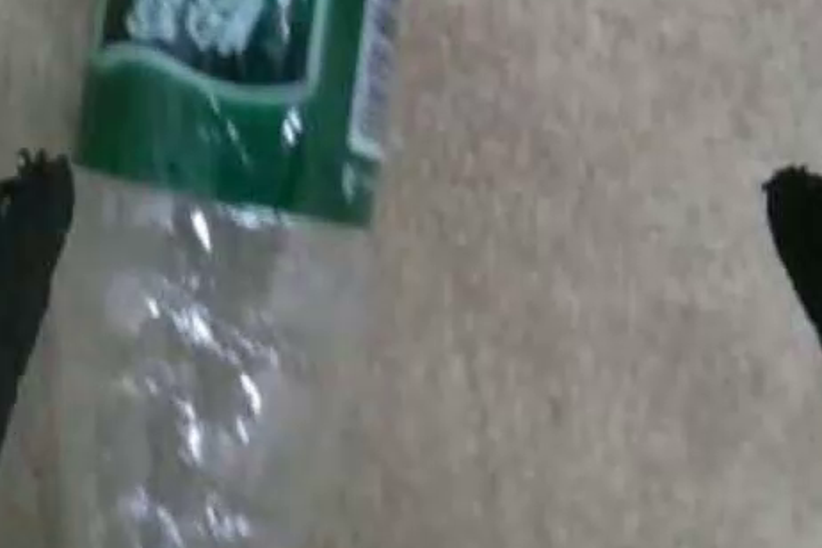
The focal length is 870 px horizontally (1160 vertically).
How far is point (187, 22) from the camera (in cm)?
15.7
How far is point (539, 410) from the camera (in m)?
0.253
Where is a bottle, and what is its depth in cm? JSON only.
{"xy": [210, 299], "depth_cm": 16.4}
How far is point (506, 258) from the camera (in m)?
0.248
